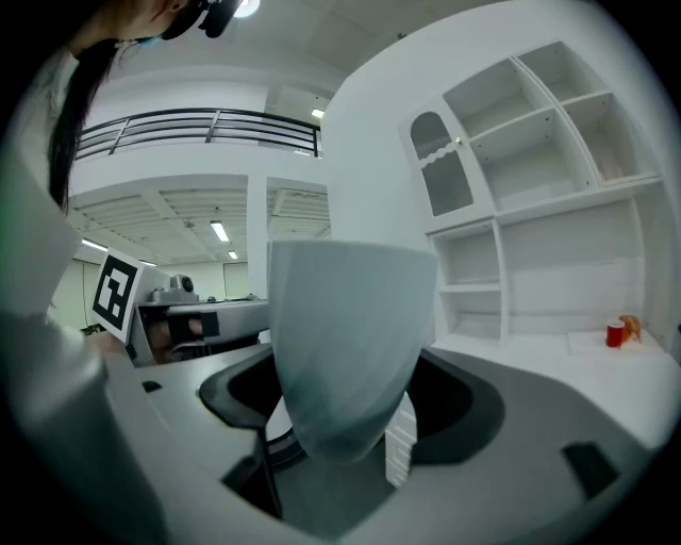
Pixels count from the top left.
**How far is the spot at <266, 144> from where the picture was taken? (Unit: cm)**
184.9 cm

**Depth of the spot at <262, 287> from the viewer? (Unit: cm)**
148.7 cm

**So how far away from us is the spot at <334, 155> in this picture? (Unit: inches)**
69.0 in

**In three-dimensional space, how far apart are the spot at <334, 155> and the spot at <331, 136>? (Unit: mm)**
364 mm

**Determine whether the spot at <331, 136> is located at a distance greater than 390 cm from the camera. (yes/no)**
no

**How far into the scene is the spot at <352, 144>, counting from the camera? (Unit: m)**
1.420 m

